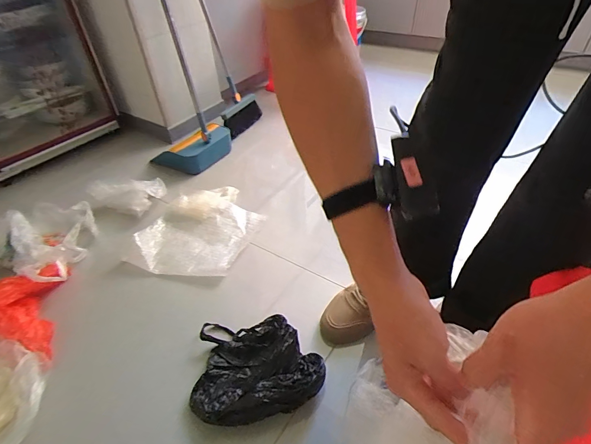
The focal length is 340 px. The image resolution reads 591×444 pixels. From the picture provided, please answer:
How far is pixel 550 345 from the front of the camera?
0.21 meters

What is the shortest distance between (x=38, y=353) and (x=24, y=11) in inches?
43.23

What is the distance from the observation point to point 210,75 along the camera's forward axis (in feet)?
4.71

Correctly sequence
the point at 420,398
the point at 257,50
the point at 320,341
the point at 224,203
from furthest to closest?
1. the point at 257,50
2. the point at 224,203
3. the point at 320,341
4. the point at 420,398

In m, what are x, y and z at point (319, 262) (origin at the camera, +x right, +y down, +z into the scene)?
(0.069, 0.115, 0.976)

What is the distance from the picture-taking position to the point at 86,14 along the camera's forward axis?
1.17m

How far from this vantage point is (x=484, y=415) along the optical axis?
0.26m

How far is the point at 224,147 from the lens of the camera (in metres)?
1.36

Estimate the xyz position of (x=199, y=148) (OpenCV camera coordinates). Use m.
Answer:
(-0.348, -0.266, 1.230)

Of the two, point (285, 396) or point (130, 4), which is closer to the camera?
point (285, 396)

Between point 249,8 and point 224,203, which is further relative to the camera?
point 249,8

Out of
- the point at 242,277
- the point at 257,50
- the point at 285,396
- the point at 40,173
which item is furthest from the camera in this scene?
the point at 257,50

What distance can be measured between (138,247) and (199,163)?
40.7 cm

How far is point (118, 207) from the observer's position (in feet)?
3.34

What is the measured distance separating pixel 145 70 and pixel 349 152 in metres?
1.34

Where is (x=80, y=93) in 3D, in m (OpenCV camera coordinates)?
(-0.890, -0.533, 1.414)

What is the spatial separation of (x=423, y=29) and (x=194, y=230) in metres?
2.04

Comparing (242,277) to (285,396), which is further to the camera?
(242,277)

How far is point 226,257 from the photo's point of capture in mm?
909

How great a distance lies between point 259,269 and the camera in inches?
35.67

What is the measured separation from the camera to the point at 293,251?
0.97 m

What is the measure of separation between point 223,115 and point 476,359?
134.6 centimetres

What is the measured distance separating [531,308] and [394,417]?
7.79 inches
